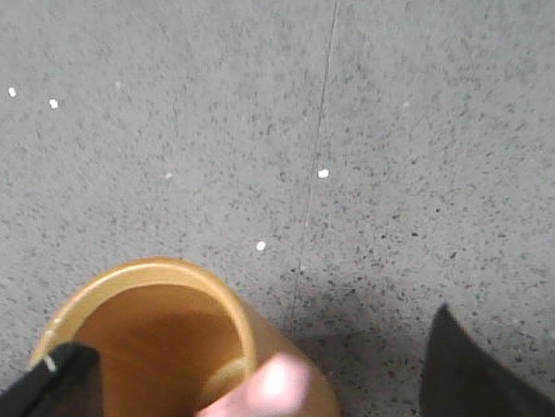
In the comparison between pixel (371,340) and pixel (138,53), the closer to the camera is pixel (371,340).
Pixel (146,315) appears at a camera distance of 9.4 in.
The Euclidean distance from pixel (371,340) to pixel (281,168) measures 4.5 in.
Along the camera's viewing axis, pixel (441,246) is 12.8 in out.
Pixel (330,232) sits 13.6 in from the camera.
